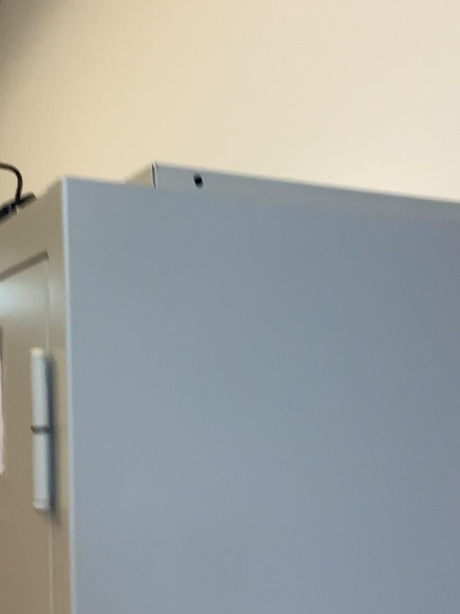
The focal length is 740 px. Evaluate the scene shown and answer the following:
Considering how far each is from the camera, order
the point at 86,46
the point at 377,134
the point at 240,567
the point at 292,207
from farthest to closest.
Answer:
the point at 86,46, the point at 377,134, the point at 292,207, the point at 240,567

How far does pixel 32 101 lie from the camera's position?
82.5 inches

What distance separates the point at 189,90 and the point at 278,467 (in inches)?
39.6

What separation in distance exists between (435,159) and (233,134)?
45cm

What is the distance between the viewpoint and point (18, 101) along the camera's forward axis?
2.20 meters

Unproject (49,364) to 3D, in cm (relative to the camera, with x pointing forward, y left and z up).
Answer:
(47, 11, -4)

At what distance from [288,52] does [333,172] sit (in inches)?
8.7

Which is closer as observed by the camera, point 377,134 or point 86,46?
point 377,134

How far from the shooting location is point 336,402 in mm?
507

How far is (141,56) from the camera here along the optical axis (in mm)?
1512

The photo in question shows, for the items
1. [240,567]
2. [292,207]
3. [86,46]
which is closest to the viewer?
[240,567]

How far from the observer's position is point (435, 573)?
54cm

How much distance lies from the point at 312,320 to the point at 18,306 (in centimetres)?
20

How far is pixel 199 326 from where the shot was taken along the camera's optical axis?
1.50 ft

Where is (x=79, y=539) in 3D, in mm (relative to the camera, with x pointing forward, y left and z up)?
(413, 84, -130)

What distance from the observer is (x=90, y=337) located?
0.42m

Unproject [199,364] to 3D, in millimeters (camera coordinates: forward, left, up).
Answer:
(454, 19, -36)

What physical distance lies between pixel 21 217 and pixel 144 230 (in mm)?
98

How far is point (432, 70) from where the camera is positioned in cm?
86

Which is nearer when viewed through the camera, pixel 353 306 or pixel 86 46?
pixel 353 306

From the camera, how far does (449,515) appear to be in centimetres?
56

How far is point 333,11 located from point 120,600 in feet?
2.79
